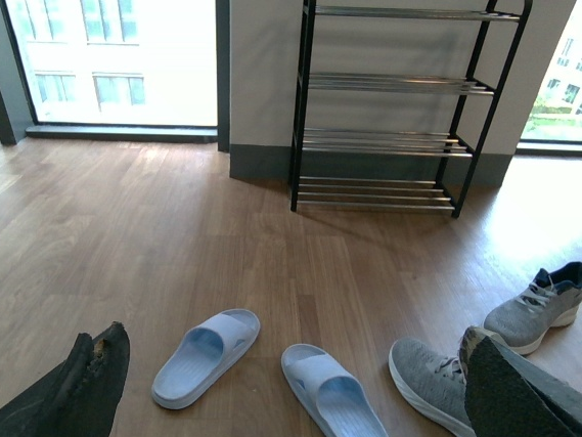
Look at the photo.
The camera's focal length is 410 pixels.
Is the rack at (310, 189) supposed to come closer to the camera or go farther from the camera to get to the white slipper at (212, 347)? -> closer
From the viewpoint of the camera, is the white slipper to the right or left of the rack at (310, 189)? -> left
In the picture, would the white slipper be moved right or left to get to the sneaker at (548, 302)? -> right
